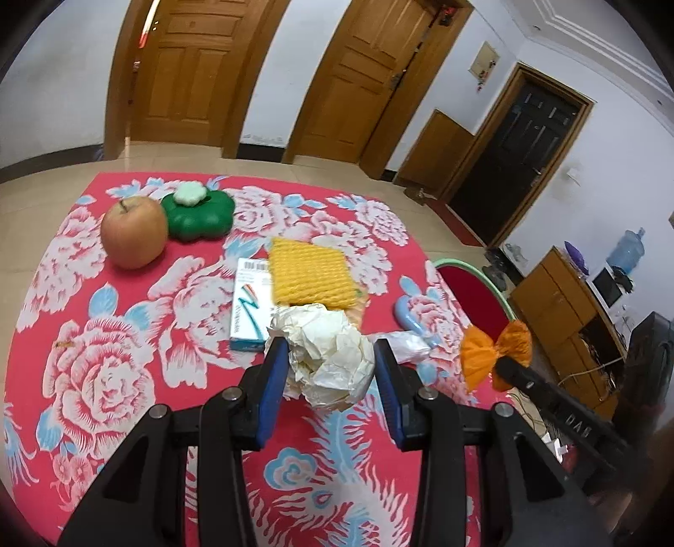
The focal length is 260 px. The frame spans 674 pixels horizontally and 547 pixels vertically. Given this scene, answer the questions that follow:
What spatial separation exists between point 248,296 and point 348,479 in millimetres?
168

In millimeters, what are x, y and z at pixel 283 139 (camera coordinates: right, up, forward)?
(-364, 999, 1652)

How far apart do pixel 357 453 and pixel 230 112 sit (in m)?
1.94

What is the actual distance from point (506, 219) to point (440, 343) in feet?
8.52

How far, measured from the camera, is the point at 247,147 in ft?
5.17

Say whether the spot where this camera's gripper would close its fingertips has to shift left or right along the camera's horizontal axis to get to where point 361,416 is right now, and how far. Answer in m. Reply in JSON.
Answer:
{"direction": "right", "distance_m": 0.023}

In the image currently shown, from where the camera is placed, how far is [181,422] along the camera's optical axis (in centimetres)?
6.1

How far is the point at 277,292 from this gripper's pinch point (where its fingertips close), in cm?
9.5

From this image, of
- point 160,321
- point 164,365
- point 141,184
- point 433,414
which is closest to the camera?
point 433,414

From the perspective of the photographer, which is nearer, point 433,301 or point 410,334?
point 410,334

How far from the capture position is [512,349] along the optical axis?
0.559ft

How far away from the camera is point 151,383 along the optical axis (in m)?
0.14

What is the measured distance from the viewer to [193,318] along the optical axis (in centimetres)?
19.4

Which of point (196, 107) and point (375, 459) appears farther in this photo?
point (196, 107)

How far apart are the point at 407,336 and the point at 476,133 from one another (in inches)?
116.20

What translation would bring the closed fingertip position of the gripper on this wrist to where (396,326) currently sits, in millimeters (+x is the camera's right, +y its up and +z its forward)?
(70, -19, 150)

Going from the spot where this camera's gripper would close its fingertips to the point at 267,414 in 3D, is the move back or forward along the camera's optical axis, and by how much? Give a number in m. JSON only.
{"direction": "back", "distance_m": 0.059}

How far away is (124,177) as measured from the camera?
27.4cm

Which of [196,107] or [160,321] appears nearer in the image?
[160,321]

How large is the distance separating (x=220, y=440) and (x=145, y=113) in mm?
2154

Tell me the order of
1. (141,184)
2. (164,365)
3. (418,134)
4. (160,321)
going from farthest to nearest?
(418,134), (141,184), (160,321), (164,365)

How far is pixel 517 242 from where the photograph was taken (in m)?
2.01

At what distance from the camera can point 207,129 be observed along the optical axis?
59.03 inches

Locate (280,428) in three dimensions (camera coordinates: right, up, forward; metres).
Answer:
(-0.038, -0.109, 0.162)

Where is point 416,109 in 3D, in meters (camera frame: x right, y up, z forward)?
(0.720, 1.466, 1.817)

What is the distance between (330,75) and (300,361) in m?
2.14

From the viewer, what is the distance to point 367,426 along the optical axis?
187mm
